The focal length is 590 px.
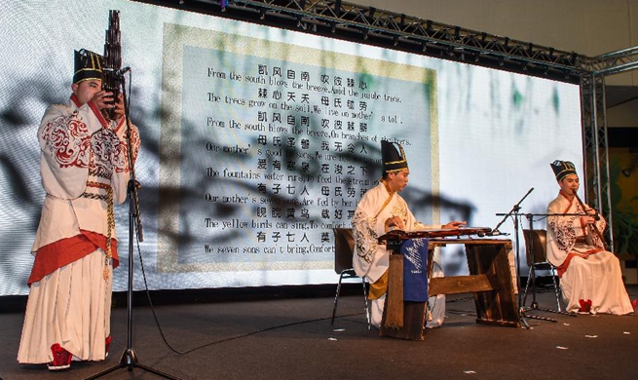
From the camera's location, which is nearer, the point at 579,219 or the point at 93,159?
the point at 93,159

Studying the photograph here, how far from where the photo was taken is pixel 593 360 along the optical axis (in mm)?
3090

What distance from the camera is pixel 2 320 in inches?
179

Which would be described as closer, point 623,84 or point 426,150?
point 426,150

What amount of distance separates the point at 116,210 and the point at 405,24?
12.8 ft

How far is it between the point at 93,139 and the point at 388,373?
1862mm

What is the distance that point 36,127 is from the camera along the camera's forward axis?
16.3 ft

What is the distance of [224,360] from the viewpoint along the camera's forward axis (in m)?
3.11

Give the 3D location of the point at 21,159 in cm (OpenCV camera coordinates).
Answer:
(-245, -25, 488)

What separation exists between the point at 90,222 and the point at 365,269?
197 cm

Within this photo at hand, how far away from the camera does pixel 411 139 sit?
6.79 meters

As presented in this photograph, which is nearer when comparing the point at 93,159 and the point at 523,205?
the point at 93,159

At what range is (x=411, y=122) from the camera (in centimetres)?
682

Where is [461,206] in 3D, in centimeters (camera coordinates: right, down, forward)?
(168, 19, 697)

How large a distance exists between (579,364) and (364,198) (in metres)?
1.87

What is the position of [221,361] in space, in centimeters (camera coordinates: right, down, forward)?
(-50, 89, 306)

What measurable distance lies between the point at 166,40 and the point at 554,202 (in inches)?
154

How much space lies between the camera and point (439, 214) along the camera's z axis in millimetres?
6840

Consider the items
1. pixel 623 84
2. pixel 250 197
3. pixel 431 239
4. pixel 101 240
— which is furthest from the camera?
pixel 623 84

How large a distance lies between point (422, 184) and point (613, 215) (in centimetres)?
433

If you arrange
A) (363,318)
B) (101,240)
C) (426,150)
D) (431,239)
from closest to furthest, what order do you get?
1. (101,240)
2. (431,239)
3. (363,318)
4. (426,150)

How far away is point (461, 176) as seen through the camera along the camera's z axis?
23.1 ft

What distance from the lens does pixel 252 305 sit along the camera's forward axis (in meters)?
5.56
